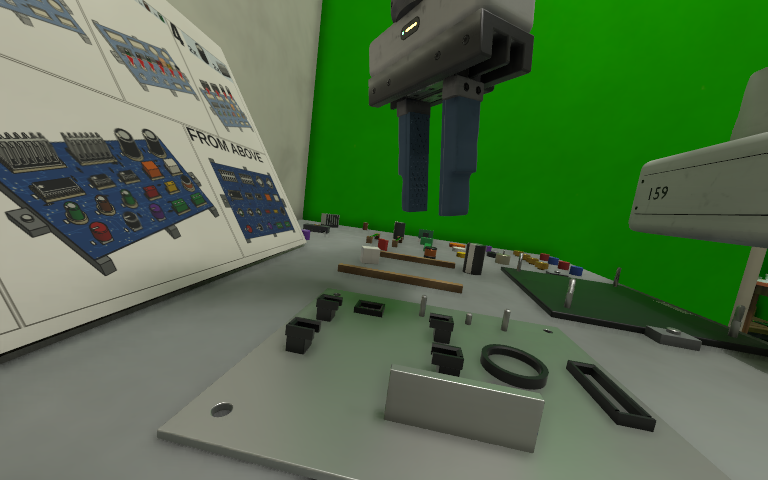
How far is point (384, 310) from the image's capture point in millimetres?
196

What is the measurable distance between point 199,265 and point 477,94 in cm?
22.6

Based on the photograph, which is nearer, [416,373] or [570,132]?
[416,373]

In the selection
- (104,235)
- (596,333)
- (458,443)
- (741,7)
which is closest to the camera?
(458,443)

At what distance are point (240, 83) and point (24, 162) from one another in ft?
1.57

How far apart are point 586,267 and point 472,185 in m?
0.35

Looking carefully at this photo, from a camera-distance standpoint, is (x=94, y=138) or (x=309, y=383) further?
(x=94, y=138)

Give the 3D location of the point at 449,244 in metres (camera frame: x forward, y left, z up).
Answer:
(0.639, -0.151, -0.010)

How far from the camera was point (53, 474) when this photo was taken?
0.07m

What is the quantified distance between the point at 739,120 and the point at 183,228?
0.53 meters

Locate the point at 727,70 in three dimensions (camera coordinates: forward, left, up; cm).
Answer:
(61.1, -75.9, 37.4)

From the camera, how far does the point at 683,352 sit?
0.20m

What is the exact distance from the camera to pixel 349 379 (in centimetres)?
11.6

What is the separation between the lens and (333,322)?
0.17 metres

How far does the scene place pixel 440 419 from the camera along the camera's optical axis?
9.3cm

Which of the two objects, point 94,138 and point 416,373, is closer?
point 416,373

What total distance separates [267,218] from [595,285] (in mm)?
434

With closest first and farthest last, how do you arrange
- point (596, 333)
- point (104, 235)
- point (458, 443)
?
point (458, 443) < point (104, 235) < point (596, 333)

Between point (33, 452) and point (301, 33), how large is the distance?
847 mm

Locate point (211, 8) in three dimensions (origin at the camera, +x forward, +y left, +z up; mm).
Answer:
(438, 273, 366)

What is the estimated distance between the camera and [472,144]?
7.09 inches

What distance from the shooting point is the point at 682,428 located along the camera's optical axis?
117 mm

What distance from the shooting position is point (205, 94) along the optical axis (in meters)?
0.30
